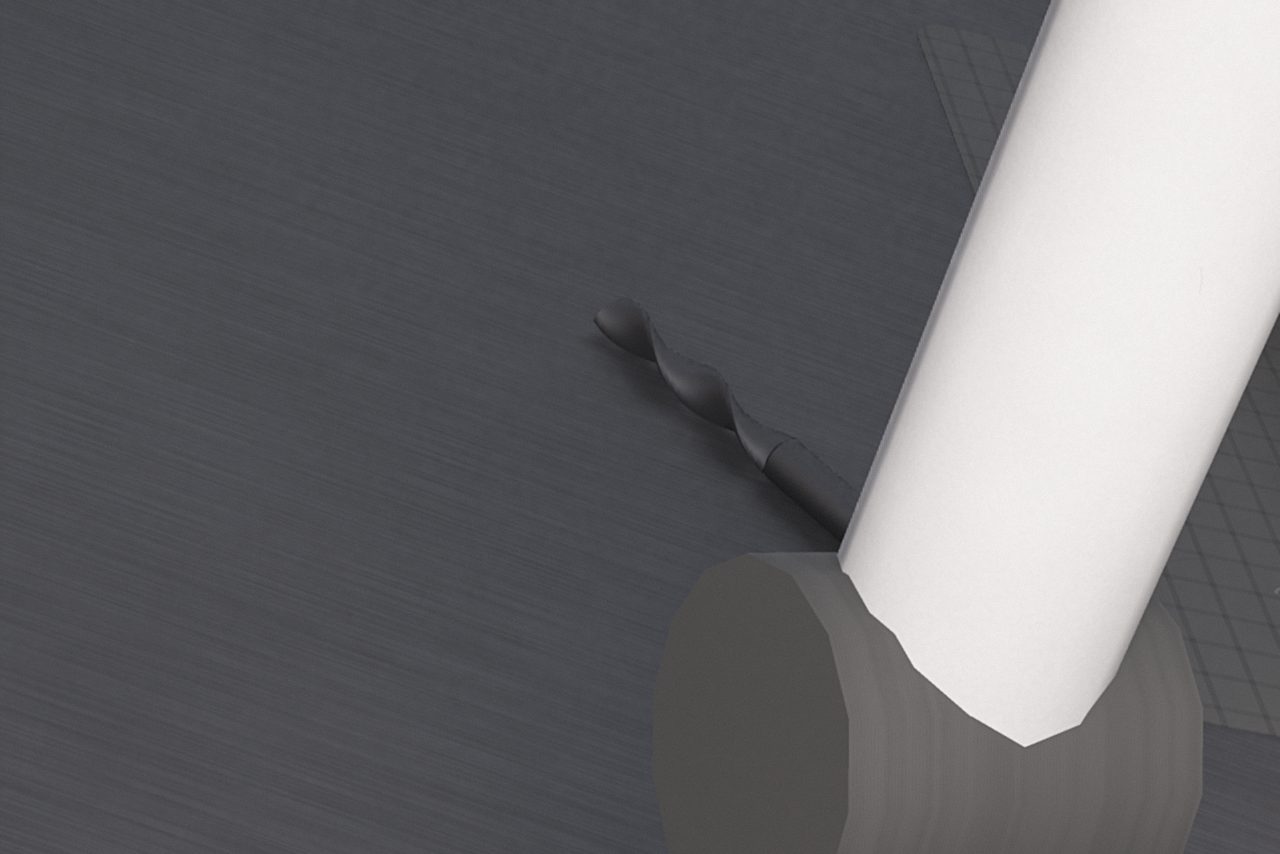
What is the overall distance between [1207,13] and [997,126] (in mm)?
540

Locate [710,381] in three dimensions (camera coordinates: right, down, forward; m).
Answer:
(0.016, -0.011, 0.703)

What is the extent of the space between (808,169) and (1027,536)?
45.2cm

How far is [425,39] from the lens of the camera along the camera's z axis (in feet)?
2.685

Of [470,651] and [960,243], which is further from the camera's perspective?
[470,651]

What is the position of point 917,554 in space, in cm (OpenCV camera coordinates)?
(3.6, 1.6, 39.1)

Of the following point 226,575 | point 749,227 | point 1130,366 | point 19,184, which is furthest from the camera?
point 749,227

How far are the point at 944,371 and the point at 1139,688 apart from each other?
5.7 centimetres

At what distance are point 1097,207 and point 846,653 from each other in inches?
2.69

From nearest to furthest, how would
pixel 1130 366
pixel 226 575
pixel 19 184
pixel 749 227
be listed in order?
pixel 1130 366 < pixel 226 575 < pixel 19 184 < pixel 749 227

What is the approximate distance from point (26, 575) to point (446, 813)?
0.094 meters

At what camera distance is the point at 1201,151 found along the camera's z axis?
1.163 ft

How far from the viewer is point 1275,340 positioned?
829 millimetres

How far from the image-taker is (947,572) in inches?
15.27

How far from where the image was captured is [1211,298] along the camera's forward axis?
0.365 m

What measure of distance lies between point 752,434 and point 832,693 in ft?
1.000

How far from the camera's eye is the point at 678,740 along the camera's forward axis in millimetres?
425

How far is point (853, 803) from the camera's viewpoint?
0.386 meters

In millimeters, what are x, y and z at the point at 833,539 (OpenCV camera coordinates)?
(43, 25, 682)

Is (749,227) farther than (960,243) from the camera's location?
Yes

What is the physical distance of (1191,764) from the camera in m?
0.412

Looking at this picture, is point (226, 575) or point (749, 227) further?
point (749, 227)

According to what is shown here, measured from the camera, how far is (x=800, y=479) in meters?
0.682
